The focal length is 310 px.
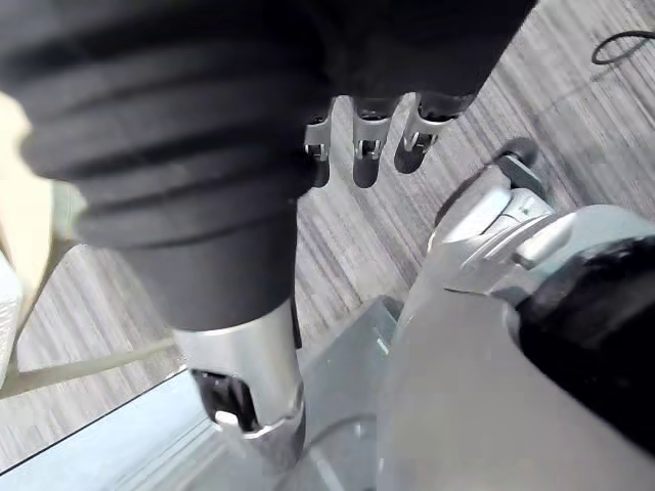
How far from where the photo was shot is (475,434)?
0.08 meters

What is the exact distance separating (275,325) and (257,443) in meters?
0.03

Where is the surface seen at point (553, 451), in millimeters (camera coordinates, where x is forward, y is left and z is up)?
(65, -50, -41)

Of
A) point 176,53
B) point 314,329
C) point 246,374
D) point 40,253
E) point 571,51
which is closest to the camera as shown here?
point 176,53

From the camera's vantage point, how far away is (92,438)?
22.61 inches

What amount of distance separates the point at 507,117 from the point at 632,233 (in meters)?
0.50

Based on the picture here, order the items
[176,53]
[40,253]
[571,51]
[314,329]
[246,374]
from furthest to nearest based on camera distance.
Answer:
1. [314,329]
2. [571,51]
3. [40,253]
4. [246,374]
5. [176,53]

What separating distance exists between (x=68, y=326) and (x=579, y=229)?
4.508 ft

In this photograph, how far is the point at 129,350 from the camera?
94.7 centimetres

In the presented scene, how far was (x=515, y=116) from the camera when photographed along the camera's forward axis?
508 mm

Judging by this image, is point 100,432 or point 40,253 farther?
point 100,432

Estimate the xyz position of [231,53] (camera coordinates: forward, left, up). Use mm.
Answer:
(44, 13, 29)

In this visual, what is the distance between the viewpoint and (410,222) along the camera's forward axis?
58.7 cm

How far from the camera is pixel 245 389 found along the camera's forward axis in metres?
0.07

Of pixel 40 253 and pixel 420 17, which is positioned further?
pixel 40 253

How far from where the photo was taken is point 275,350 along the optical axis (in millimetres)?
68

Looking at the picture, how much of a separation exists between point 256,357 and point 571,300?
113mm

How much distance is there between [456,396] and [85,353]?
1.29m

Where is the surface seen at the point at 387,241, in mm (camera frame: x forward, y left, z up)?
(609, -133, 30)

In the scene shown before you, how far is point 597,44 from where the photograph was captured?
1.501 feet

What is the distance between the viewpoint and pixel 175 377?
0.75 meters

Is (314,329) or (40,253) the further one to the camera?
(314,329)

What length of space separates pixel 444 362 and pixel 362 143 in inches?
4.46
